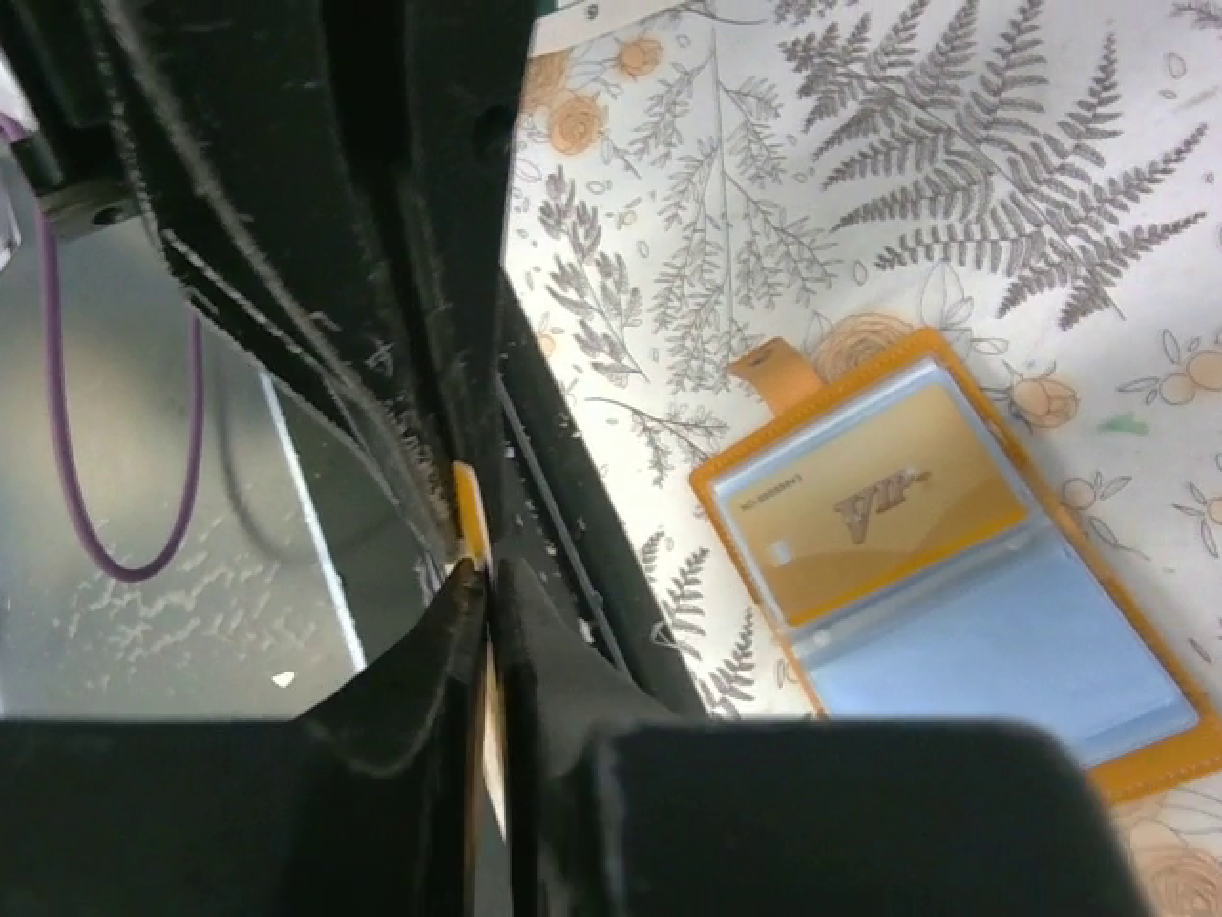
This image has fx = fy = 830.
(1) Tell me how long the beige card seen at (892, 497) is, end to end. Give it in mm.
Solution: Approximately 86 mm
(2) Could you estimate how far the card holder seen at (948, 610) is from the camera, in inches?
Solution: Approximately 10.7 in
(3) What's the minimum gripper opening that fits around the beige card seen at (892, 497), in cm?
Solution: Approximately 5.3 cm
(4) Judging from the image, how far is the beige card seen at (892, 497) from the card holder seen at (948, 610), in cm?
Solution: Approximately 4.1 cm
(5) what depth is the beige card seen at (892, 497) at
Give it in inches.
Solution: Approximately 11.2 in
